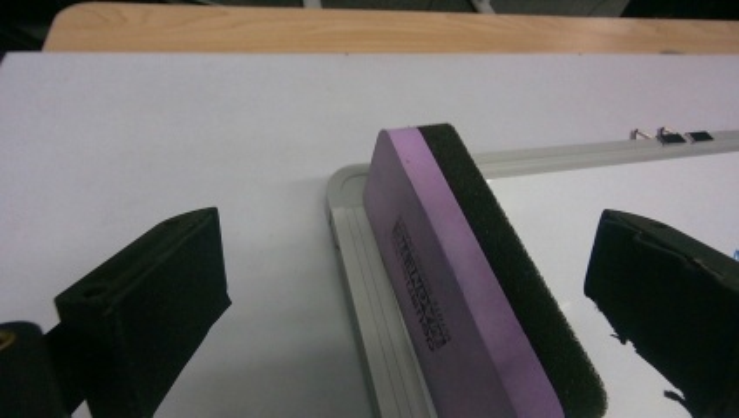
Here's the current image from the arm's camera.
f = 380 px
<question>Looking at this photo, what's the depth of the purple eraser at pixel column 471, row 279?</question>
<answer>4.2 in</answer>
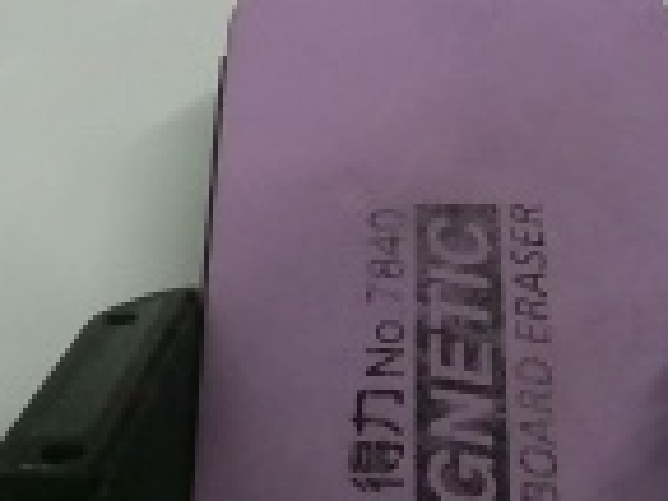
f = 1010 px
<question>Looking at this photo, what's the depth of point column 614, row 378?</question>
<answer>3.4 in</answer>
